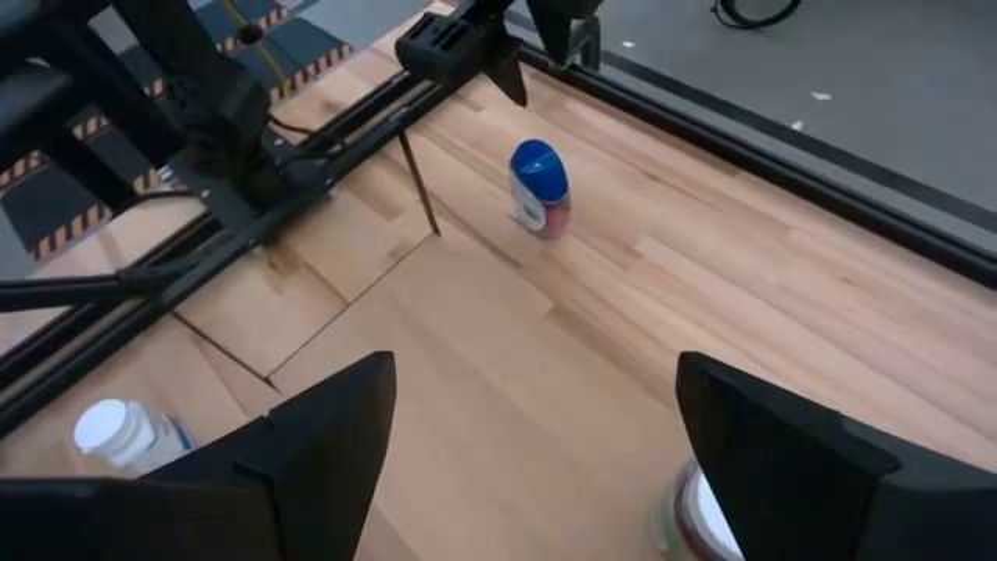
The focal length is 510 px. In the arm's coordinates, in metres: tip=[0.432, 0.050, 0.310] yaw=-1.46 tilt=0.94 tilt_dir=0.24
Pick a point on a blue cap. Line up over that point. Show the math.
Blue cap: pixel (538, 165)
Spot straight below the gripper: (584, 531)
Error right in the image ~ -0.013 m
Error up in the image ~ 0.293 m
Image right, in the arm's axes = (cos(yaw), sin(yaw)) = (cos(-1.46), sin(-1.46)) = (0.111, -0.994)
Image up, in the arm's axes = (-sin(yaw), cos(yaw)) = (0.994, 0.111)
Move = error right * image right + error up * image up = -0.013 * (0.111, -0.994) + 0.293 * (0.994, 0.111) = (0.290, 0.045) m
New position = tip + move = (0.432, 0.050) + (0.290, 0.045) = (0.722, 0.095) m
Length of the move = sqrt(0.290**2 + 0.045**2) = 0.293 m
Lined up before the move (within 0.02 m)? 0.293 >= 0.02, so no
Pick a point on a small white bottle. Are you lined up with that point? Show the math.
Small white bottle: pixel (122, 433)
Spot straight below the gripper: (584, 531)
Error right in the image ~ -0.339 m
Error up in the image ~ 0.067 m
Image right, in the arm's axes = (cos(yaw), sin(yaw)) = (cos(-1.46), sin(-1.46)) = (0.111, -0.994)
Image up, in the arm's axes = (-sin(yaw), cos(yaw)) = (0.994, 0.111)
Move = error right * image right + error up * image up = -0.339 * (0.111, -0.994) + 0.067 * (0.994, 0.111) = (0.029, 0.344) m
New position = tip + move = (0.432, 0.050) + (0.029, 0.344) = (0.461, 0.394) m
Length of the move = sqrt(0.029**2 + 0.344**2) = 0.345 m
Lined up (within 0.02 m)? 0.345 >= 0.02, so no
